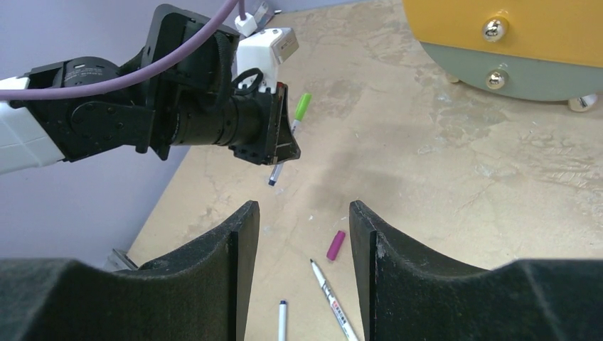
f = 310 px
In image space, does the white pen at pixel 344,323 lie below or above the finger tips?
below
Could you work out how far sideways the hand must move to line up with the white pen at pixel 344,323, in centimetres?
right 4.7 centimetres
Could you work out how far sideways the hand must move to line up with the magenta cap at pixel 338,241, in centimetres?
right 4.4 centimetres
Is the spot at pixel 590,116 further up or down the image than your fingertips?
up
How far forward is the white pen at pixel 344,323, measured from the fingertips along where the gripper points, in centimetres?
1.0 centimetres
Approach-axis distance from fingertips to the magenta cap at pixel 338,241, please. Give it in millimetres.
112 millimetres
